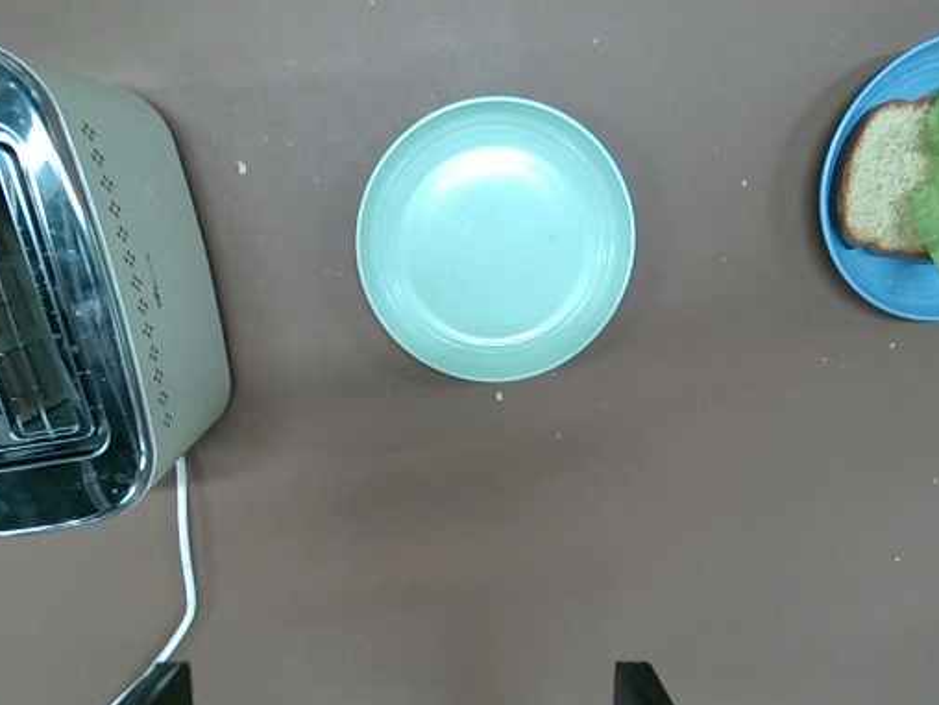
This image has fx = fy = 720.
Operator: Which vertical edge of the picture, right or left, is nearest to the toaster?
Robot: left
Operator: Would the NumPy slice img[:, :img.shape[1] // 2] include the toaster?
Robot: yes
